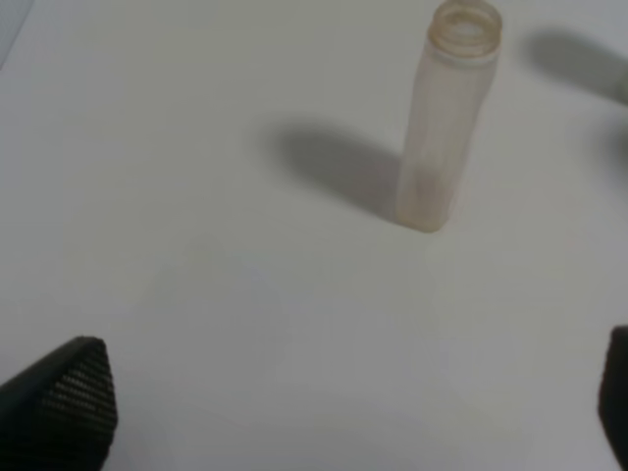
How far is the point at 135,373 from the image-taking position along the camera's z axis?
0.360 m

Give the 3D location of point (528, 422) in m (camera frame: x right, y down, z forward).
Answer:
(0.123, 0.109, 0.344)

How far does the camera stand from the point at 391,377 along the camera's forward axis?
36.0 centimetres

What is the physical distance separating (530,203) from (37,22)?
0.488 m

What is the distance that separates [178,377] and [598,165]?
1.160 ft

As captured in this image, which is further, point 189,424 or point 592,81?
point 592,81

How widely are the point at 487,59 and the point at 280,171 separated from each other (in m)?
0.189

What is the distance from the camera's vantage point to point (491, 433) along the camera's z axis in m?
0.339

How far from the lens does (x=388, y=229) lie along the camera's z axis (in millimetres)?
431

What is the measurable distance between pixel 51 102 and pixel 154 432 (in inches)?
12.33

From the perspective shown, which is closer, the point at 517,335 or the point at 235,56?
the point at 517,335

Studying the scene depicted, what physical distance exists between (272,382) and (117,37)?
381 millimetres

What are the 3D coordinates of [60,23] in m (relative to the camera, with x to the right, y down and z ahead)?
(-0.245, -0.203, 0.585)

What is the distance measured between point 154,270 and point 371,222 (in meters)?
0.156

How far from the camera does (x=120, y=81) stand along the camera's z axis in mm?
528

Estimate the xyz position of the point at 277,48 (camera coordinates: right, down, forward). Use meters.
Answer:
(-0.033, -0.170, 0.556)

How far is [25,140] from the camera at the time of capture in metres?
0.485

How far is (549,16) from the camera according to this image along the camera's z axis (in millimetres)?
595

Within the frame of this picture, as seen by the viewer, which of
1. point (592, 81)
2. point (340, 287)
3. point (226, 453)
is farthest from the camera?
point (592, 81)

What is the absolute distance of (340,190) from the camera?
453 mm

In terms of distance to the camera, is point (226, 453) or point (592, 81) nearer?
point (226, 453)

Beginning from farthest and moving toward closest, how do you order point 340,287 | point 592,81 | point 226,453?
1. point 592,81
2. point 340,287
3. point 226,453

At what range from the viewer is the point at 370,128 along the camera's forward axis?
49.5 centimetres
